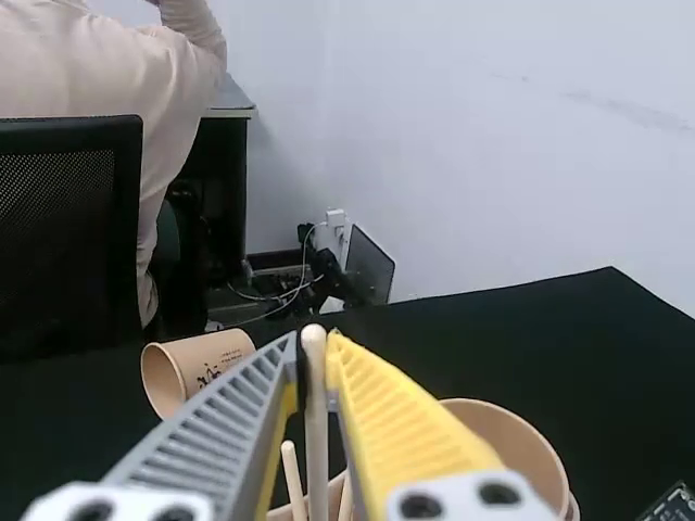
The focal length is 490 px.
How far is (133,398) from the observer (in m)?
0.46

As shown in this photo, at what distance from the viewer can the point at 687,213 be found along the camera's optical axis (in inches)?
25.11

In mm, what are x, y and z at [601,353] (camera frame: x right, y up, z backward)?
(298, -110, -580)

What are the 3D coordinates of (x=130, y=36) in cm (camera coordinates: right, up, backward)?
(-27.0, 27.8, -61.3)

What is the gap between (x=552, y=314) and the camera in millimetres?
640

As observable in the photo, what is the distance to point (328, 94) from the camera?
4.605 ft

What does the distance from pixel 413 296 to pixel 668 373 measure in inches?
26.48

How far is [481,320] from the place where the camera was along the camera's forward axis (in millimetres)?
612

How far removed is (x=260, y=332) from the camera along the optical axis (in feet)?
1.80

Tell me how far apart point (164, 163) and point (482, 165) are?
1.848ft

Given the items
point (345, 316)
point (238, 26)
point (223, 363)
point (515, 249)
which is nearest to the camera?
point (223, 363)

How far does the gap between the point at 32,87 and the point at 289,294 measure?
1.10 metres

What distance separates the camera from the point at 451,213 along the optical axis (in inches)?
40.42

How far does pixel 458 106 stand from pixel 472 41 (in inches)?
4.57

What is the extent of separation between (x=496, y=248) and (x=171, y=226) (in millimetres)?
591

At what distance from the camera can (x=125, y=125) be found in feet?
1.78

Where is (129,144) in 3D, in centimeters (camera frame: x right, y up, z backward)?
(-24.8, 13.0, -56.0)

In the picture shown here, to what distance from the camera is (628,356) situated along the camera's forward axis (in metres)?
0.58

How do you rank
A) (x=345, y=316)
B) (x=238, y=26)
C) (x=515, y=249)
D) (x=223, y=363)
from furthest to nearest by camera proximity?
1. (x=238, y=26)
2. (x=515, y=249)
3. (x=345, y=316)
4. (x=223, y=363)

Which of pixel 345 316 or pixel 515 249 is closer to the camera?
pixel 345 316

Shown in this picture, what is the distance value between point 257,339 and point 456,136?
2.069ft

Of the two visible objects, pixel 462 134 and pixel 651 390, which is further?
pixel 462 134

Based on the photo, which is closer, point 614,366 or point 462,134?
point 614,366
